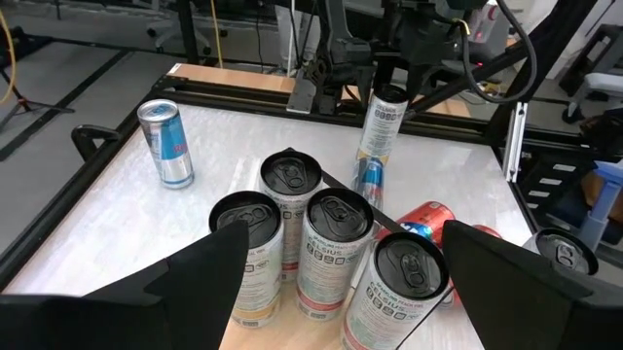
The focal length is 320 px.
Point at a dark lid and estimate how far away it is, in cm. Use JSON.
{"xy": [247, 205], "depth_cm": 24.4}
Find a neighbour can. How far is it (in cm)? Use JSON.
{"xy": [290, 171], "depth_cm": 27.5}
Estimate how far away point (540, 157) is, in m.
0.679
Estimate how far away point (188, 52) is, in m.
2.081
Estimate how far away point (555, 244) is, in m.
0.307
